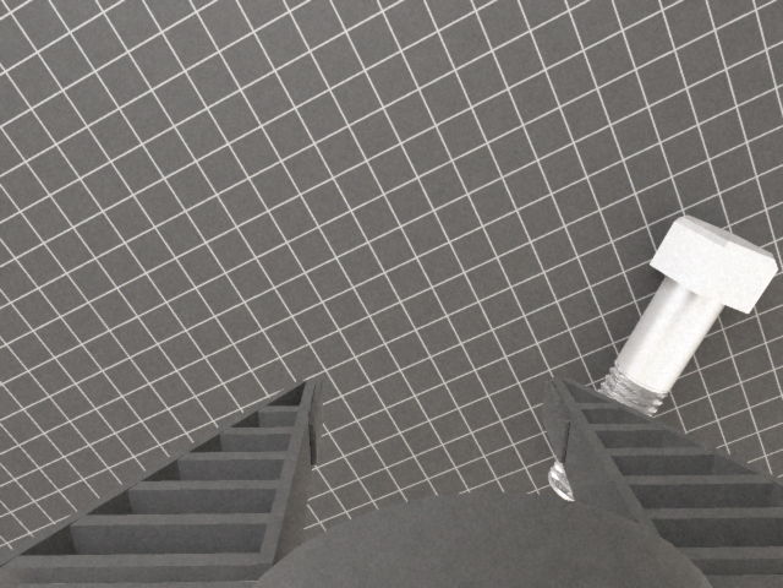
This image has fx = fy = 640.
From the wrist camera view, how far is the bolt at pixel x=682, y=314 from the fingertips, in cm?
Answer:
The gap between the jaw tips and the bolt at pixel x=682, y=314 is about 10.5cm.
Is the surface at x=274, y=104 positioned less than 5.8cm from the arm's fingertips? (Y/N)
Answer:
N.
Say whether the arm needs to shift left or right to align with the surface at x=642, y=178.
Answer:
Aligning the TCP with the surface at x=642, y=178 requires a shift to the right.
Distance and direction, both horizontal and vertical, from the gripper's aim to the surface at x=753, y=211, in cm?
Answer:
The in-plane displacement between the gripper axis and the surface at x=753, y=211 amounts to 11.1cm to the right and 1.4cm up.
